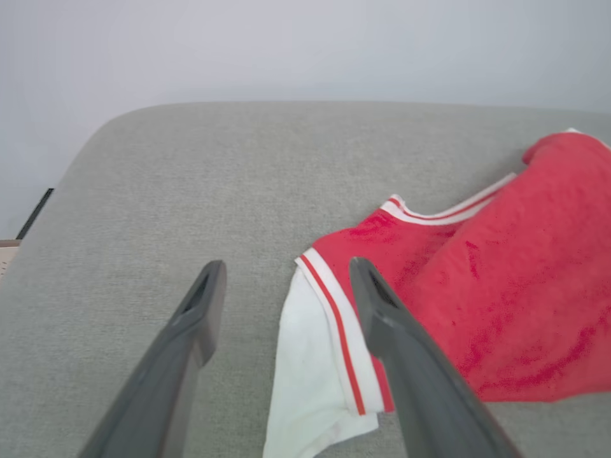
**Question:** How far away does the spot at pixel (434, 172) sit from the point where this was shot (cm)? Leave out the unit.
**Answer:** 31.4

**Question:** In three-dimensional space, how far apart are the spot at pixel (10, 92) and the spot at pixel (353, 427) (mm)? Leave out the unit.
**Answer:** 796

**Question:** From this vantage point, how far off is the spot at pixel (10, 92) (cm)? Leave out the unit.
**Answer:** 54.7

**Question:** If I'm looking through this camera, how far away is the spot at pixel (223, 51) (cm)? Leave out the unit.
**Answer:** 49.6

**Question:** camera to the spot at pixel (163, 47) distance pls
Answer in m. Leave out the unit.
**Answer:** 0.487

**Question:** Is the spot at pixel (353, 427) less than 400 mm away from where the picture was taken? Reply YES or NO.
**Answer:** YES.

